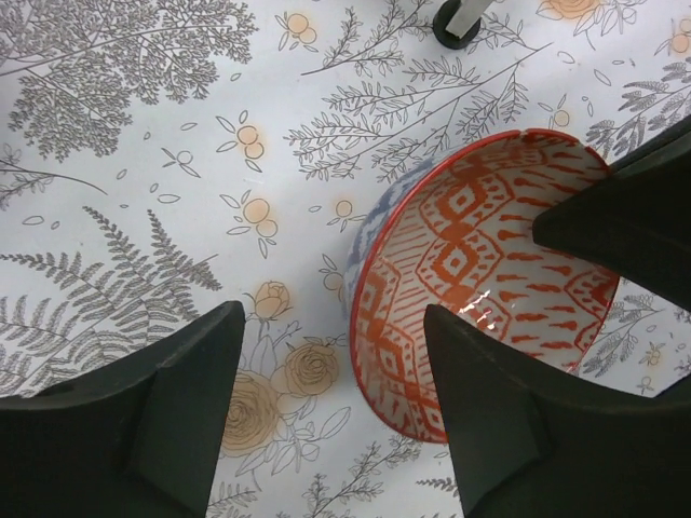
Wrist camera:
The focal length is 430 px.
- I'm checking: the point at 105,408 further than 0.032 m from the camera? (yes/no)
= Yes
